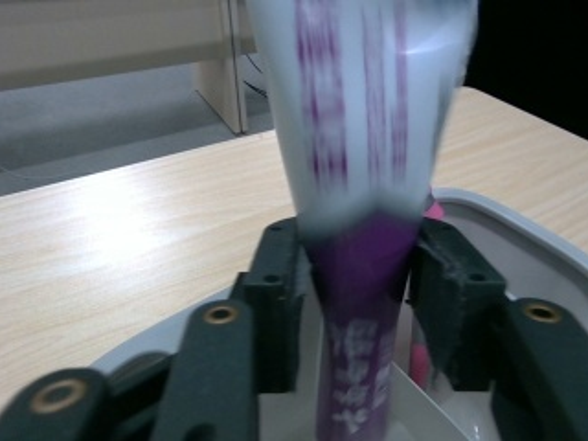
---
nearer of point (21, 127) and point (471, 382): Point (471, 382).
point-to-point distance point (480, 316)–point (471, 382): 14 mm.
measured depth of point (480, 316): 72 mm.
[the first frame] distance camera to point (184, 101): 2047 mm.
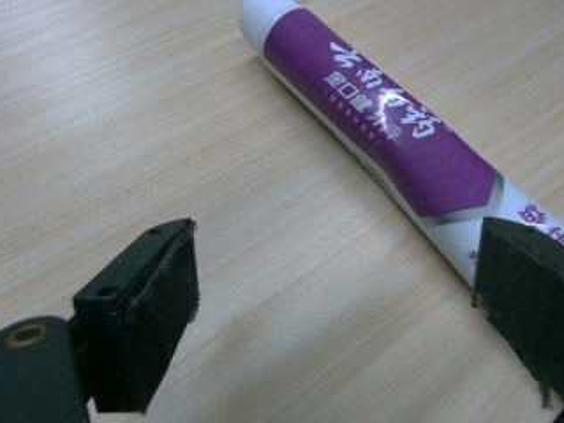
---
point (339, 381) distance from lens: 117 mm.
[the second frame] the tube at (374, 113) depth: 136 mm.
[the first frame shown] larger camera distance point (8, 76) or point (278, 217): Point (8, 76).
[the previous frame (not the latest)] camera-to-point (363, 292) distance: 83 mm.
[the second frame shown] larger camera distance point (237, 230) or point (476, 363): Point (237, 230).
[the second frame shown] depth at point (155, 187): 155 mm.
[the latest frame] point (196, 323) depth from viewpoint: 127 mm.
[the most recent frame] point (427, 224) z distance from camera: 132 mm.
